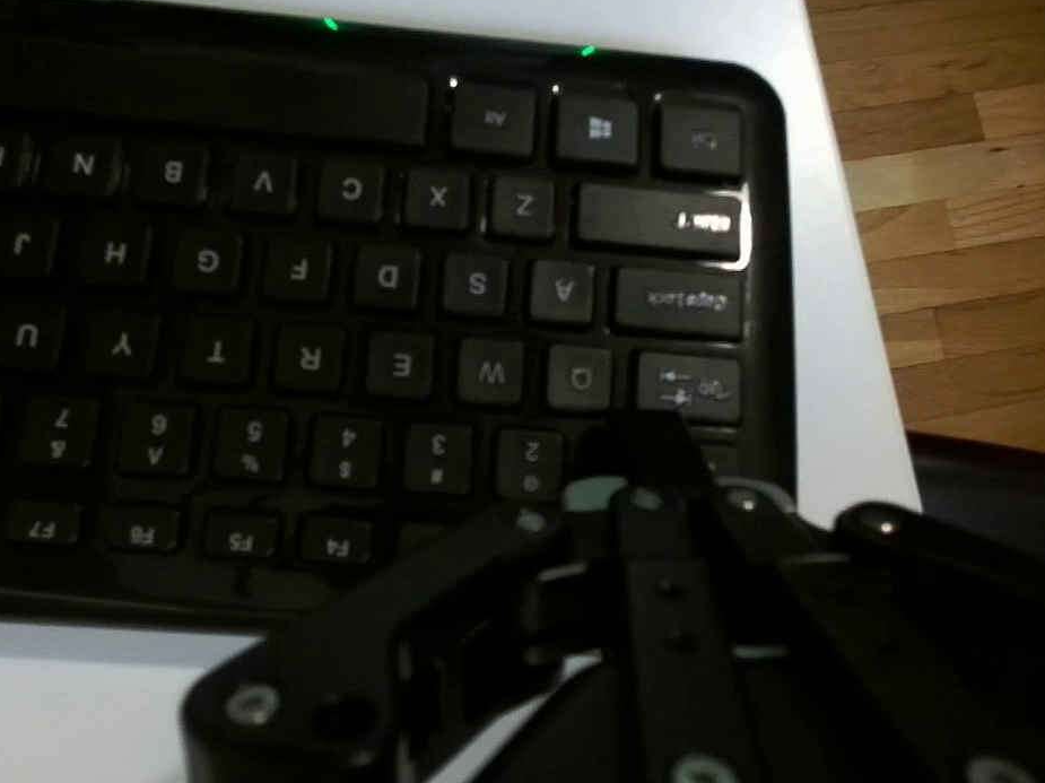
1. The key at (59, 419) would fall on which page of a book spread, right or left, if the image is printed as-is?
left
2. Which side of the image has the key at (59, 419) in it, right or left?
left
